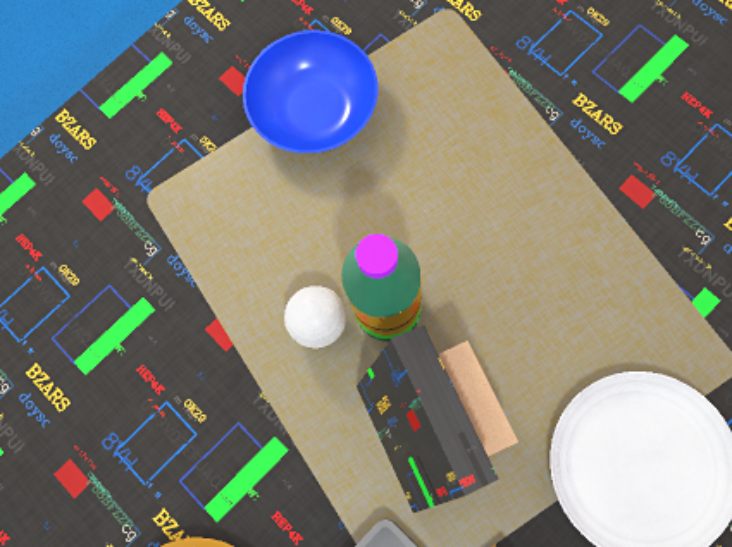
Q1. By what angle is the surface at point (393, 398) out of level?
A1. about 74°

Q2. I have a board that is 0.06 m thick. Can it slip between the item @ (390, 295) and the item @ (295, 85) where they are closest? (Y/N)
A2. Y

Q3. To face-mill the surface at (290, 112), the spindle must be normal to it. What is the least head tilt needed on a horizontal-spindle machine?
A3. about 89°

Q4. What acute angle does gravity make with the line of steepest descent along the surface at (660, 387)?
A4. about 55°

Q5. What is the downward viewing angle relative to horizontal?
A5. about 74°

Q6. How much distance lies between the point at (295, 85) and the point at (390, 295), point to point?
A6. about 0.31 m

